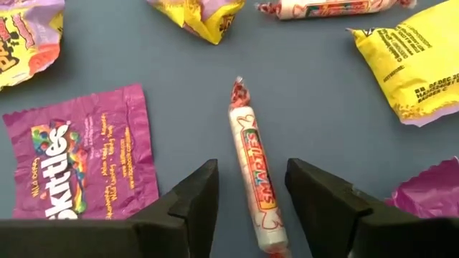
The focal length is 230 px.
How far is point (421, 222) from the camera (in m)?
0.04
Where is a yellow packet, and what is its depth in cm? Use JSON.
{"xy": [416, 68], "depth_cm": 10.1}
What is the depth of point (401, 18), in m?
0.13
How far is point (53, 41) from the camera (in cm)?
14.0
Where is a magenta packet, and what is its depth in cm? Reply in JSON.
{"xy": [86, 161], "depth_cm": 11.4}
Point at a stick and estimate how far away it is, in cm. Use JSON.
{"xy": [254, 172], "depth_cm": 9.8}
